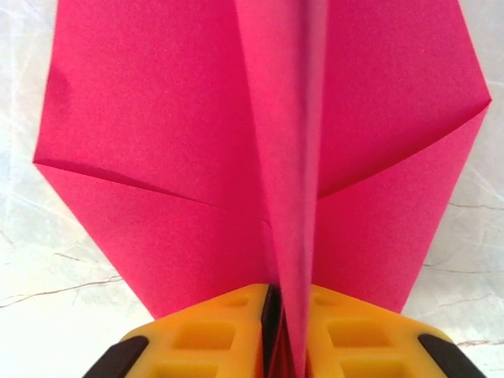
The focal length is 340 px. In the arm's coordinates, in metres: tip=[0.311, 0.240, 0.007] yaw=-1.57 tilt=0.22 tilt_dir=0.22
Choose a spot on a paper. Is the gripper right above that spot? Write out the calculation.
Paper: at (257, 120)
Going straight down, the gripper lands at: (280, 298)
Offset right in the image ~ -0.005 m
Offset up in the image ~ 0.048 m
Image right, in the arm's axes = (cos(yaw), sin(yaw)) = (cos(-1.57), sin(-1.57)) = (0.001, -1.000)
Image up, in the arm's axes = (-sin(yaw), cos(yaw)) = (1.000, 0.001)
Move = offset right * image right + offset up * image up = -0.005 * (0.001, -1.000) + 0.048 * (1.000, 0.001) = (0.048, 0.005) m
New position = tip + move = (0.311, 0.240) + (0.048, 0.005) = (0.359, 0.245) m
Distance to move = sqrt(0.048**2 + 0.005**2) = 0.048 m
Lined up (within 0.02 m)? 0.048 >= 0.02, so no
